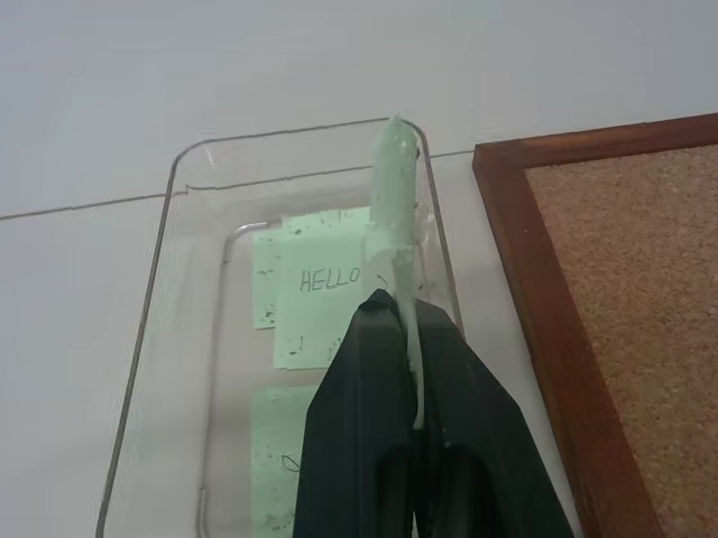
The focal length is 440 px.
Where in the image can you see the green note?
(393, 191)

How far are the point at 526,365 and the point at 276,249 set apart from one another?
118 millimetres

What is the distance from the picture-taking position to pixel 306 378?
0.565ft

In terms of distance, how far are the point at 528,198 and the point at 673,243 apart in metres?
0.063

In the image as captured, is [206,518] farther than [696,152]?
No

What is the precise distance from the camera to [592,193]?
20.7cm

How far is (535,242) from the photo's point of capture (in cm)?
19.5

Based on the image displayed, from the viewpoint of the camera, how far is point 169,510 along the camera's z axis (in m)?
0.151

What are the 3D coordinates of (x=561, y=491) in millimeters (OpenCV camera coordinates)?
(67, 74, 146)

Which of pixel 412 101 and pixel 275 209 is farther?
pixel 412 101

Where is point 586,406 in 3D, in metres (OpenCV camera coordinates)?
(0.080, 0.048, 0.156)

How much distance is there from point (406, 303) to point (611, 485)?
0.370ft

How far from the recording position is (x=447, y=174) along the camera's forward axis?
8.93 inches

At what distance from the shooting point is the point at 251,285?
0.644 ft

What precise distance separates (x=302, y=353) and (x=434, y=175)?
0.115 m

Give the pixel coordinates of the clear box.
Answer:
(180, 179)

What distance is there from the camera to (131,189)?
0.773 ft

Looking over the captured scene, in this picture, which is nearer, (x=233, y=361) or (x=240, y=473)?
(x=240, y=473)

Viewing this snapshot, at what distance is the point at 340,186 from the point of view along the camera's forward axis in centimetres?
22.4
